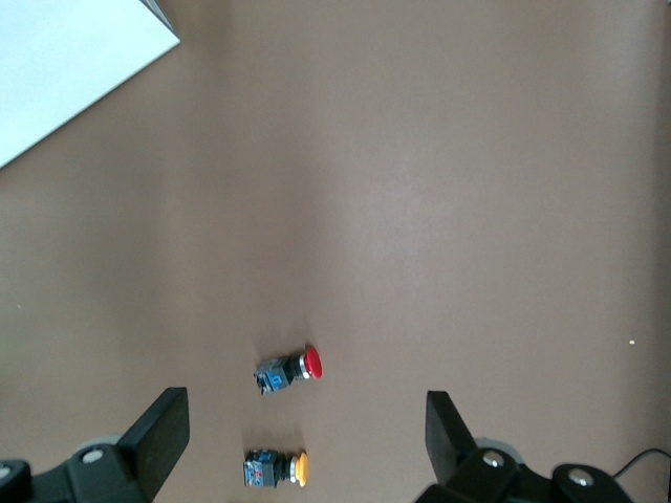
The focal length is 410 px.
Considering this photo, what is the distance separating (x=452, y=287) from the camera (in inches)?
19.99

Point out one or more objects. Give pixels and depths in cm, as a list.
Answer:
- yellow-capped pushbutton (275, 468): 52.3 cm

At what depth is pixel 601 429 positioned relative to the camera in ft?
1.719

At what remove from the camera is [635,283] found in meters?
0.498

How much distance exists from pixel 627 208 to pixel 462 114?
0.755 ft

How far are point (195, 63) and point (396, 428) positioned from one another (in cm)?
52.5

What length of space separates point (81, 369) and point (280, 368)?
0.916ft

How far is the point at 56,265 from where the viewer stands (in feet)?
1.716

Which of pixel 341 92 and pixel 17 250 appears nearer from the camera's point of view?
pixel 341 92

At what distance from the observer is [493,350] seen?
0.516 metres

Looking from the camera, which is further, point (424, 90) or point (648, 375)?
point (648, 375)

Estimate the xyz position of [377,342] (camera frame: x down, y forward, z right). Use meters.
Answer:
(0.114, 0.520, 0.051)

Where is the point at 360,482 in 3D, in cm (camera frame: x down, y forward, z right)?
(31.2, 54.7, 3.0)

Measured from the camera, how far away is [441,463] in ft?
0.415

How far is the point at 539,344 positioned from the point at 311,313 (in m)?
0.292

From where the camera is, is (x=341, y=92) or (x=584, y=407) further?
(x=584, y=407)

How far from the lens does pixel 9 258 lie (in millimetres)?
524

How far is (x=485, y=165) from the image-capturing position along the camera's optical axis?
1.597ft
